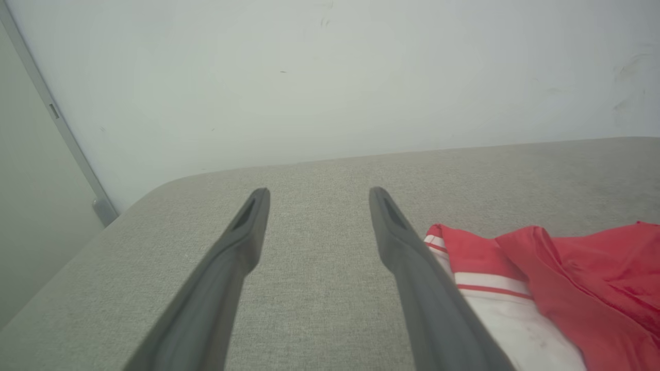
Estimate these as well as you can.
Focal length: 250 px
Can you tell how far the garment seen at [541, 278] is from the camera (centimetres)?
~17.3 cm
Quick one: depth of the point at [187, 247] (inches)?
~12.1 in
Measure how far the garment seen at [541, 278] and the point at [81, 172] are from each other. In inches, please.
~40.3 in
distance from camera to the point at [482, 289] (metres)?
~0.202 m
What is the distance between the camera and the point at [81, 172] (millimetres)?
~705 mm
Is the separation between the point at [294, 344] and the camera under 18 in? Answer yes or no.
Yes
